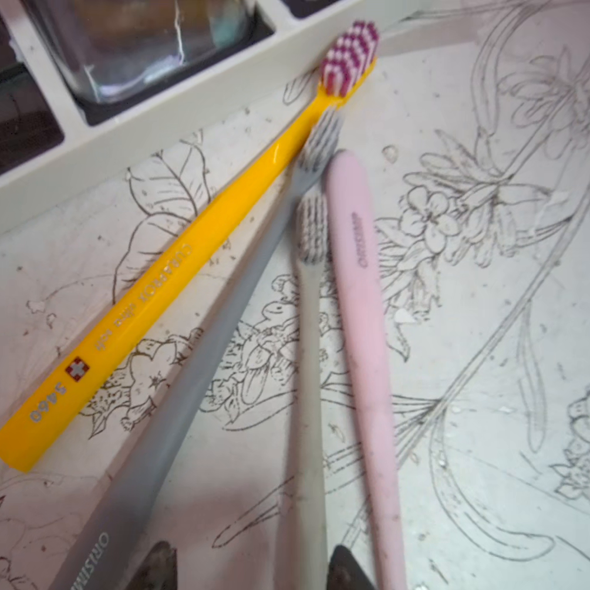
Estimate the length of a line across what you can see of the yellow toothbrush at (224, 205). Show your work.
True span ≈ 17.6 cm
Edges: (4, 461), (376, 30)
Apparent span = √((376 − 4)² + (461 − 30)²) = 569 px
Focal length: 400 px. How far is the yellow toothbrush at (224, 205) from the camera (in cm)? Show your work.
Depth = focal length × true span ÷ apparent span = 400 × 17.6 ÷ 569 = 12.4 cm
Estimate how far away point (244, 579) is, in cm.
11.8
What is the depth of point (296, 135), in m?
0.14
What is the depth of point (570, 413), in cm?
12.9
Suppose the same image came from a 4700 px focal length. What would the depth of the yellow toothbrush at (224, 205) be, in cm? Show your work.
Depth = focal length × true span ÷ apparent span = 4700 × 17.6 ÷ 569 = 145.4 cm
